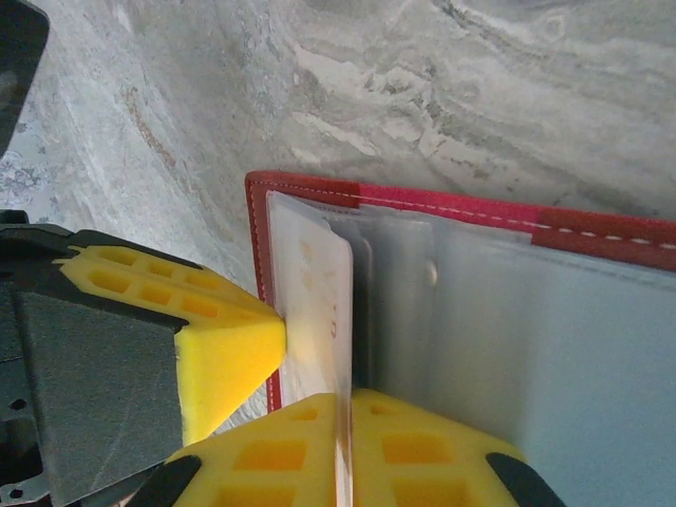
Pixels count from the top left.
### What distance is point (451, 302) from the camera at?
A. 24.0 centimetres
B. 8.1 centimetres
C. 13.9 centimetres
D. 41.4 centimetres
B.

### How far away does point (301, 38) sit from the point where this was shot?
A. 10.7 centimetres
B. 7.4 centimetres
A.

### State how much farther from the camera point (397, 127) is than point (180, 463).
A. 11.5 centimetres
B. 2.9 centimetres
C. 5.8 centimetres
B.

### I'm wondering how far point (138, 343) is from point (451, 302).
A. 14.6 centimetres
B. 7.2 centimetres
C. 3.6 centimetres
B.

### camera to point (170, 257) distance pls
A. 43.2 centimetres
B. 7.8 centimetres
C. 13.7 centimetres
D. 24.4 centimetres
C.

